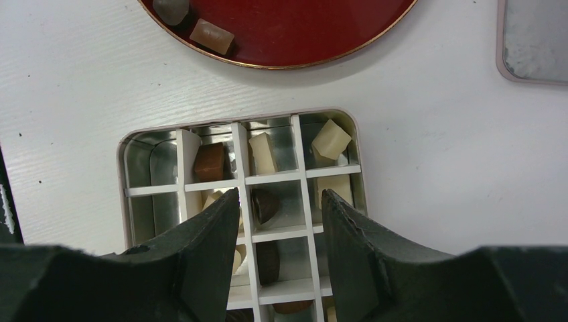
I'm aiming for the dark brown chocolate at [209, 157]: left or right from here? left
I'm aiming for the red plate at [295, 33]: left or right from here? right
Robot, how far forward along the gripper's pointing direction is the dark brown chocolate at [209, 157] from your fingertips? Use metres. around 0.072 metres
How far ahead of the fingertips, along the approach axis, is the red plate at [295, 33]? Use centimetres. around 18.3 centimetres
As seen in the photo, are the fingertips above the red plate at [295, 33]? no
